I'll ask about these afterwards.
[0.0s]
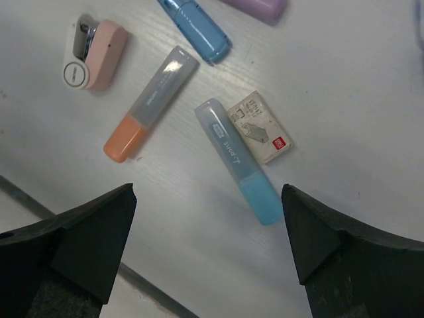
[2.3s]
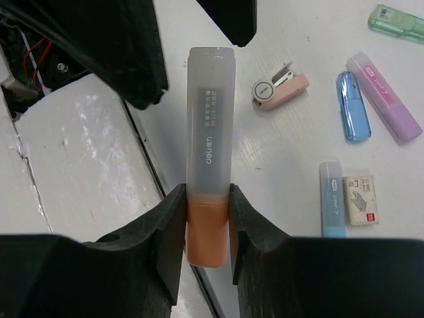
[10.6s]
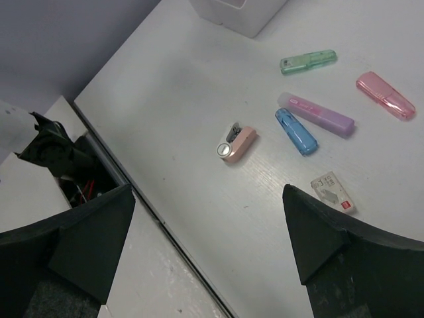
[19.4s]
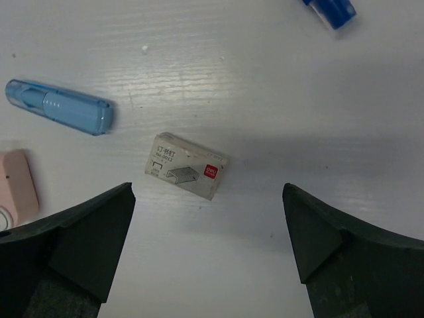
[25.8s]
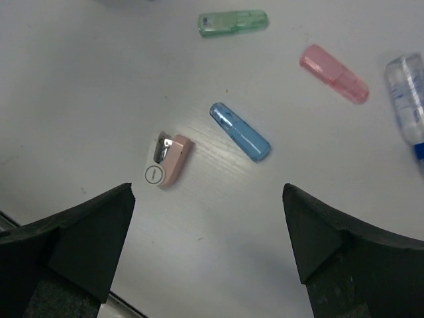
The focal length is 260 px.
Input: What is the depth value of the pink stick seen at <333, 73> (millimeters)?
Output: 287mm
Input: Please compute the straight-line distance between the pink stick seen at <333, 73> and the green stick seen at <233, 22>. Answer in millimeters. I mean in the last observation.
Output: 134mm
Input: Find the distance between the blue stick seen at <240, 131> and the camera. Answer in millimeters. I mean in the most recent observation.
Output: 294mm
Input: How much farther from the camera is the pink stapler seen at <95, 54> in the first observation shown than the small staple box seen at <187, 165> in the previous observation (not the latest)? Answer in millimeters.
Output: 36mm
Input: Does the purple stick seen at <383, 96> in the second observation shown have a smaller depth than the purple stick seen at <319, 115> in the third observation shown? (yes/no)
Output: yes
